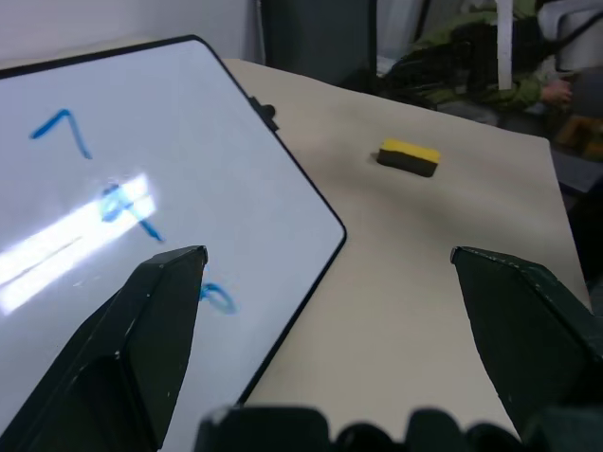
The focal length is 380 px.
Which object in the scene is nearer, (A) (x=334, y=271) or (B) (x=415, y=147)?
(A) (x=334, y=271)

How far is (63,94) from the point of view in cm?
17.6

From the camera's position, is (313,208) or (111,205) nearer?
(111,205)

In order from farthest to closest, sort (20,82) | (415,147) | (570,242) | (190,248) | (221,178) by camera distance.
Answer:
1. (415,147)
2. (570,242)
3. (221,178)
4. (20,82)
5. (190,248)

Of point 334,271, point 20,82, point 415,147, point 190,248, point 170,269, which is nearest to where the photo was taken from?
point 170,269

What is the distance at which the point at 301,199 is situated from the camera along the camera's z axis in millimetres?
272

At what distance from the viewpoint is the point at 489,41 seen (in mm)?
306

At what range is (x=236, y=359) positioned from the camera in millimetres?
186

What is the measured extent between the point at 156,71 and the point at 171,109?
0.086 feet

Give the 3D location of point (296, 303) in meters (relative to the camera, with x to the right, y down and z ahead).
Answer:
(-0.003, 0.048, 0.229)

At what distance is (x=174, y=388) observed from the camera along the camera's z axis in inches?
3.06

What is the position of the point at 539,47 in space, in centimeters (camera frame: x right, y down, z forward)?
(19.0, -14.3, 29.5)

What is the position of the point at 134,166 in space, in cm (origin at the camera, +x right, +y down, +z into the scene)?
(-8.6, -3.0, 18.8)

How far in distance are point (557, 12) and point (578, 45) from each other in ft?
0.102

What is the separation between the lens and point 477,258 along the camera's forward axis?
0.092m

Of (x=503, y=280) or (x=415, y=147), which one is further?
(x=415, y=147)

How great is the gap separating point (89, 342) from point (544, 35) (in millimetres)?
369

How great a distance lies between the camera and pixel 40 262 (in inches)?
5.65

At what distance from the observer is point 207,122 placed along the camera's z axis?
23.6 cm

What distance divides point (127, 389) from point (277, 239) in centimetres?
18.0

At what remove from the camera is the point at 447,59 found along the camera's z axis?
0.346 meters

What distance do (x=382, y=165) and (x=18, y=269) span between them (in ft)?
1.166

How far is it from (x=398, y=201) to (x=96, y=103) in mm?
268
